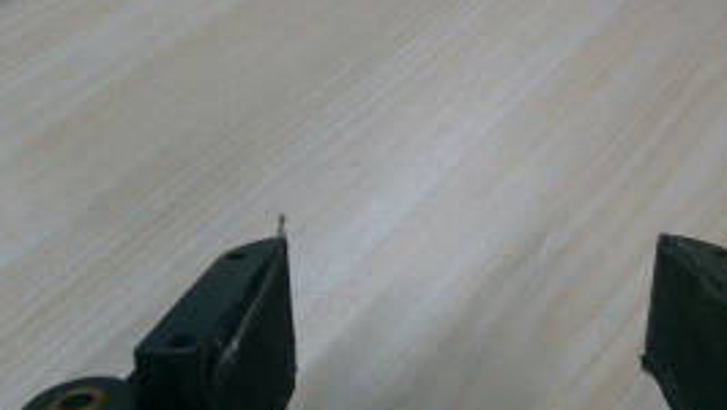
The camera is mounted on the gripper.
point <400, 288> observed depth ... 13.5 centimeters.
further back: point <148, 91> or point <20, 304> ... Point <148, 91>.
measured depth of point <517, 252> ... 13.9 centimeters.
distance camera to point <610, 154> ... 15.3 centimeters.
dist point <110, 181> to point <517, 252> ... 9.9 centimeters.
